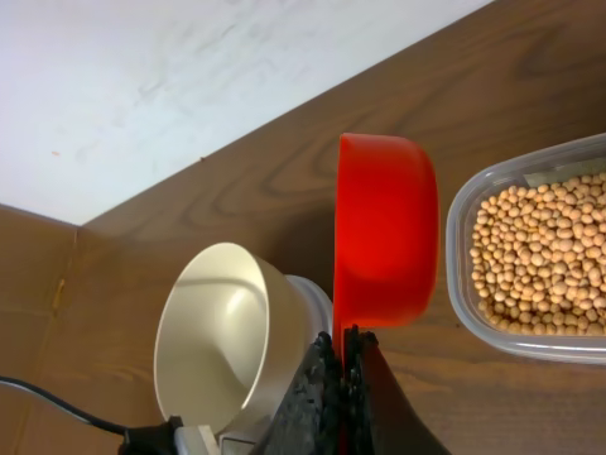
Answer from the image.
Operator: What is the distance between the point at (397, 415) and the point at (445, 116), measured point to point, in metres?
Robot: Looks like 0.363 metres.
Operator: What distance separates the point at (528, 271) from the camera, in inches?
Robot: Around 9.4 inches.
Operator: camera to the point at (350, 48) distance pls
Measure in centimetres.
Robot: Approximately 45.0 centimetres.
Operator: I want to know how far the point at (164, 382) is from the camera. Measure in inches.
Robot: It's roughly 15.7 inches from the lens.
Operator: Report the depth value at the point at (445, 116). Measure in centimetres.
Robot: Estimated at 37.8 centimetres.
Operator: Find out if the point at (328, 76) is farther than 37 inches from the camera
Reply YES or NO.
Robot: NO.
